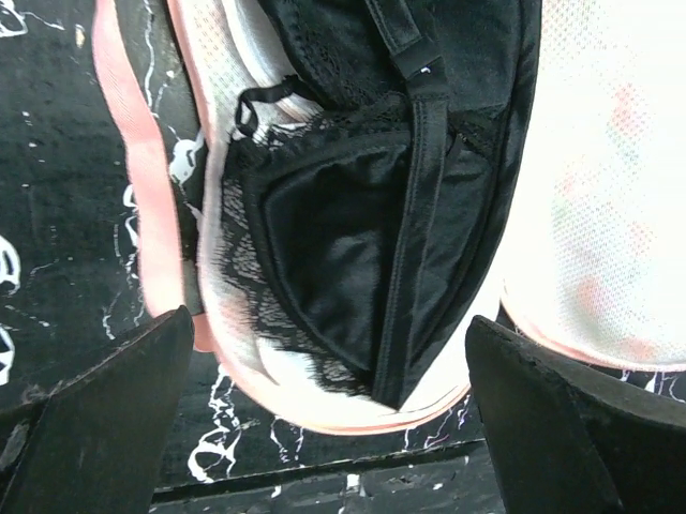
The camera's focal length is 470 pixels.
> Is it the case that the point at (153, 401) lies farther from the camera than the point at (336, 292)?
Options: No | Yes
No
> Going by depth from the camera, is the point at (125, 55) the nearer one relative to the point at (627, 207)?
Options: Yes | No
Yes
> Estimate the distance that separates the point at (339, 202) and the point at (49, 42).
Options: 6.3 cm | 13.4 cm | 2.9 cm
13.4 cm
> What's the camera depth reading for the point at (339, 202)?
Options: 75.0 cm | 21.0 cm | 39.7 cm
21.0 cm
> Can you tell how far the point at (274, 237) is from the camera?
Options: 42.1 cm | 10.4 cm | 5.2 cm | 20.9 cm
20.9 cm
